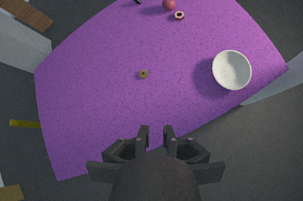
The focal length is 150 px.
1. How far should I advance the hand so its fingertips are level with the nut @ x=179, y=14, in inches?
It's 11.8 in.
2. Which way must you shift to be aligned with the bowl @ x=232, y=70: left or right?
Right, no doubt.
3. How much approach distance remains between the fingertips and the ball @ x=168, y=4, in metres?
0.286 m forward.
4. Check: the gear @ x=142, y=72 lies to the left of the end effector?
Yes
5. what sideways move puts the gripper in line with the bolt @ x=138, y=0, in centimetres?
Roughly 5.7 cm to the left.
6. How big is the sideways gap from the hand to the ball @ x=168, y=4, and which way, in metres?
Maybe 0.036 m to the right.
